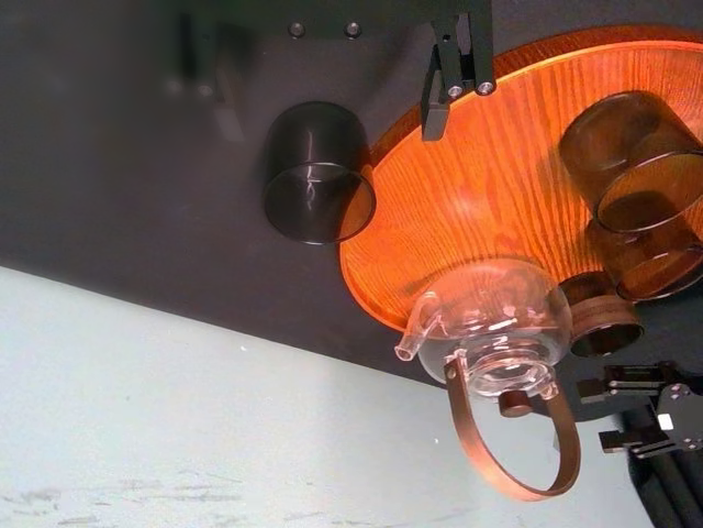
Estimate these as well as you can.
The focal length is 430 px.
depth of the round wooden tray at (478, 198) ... 0.333 m.
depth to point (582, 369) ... 0.614 m.
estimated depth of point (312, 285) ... 0.421 m.
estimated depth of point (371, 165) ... 0.268 m.
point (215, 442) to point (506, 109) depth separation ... 0.149 m.
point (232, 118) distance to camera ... 0.164 m.
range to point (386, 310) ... 0.452 m.
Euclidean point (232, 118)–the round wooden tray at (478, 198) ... 0.222 m.
